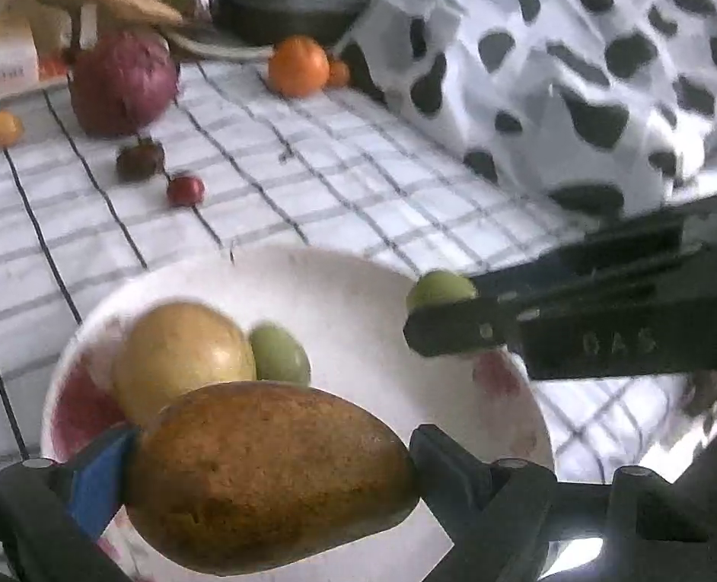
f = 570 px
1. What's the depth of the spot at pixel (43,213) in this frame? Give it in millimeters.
Around 294 millimeters.
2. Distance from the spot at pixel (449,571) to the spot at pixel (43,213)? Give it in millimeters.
Around 311 millimeters.
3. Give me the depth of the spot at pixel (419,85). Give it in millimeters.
Around 464 millimeters.
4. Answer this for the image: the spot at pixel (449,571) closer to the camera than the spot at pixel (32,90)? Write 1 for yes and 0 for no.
1
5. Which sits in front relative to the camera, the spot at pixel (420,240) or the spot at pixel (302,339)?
The spot at pixel (302,339).
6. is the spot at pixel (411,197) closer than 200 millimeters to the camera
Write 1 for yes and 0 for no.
0
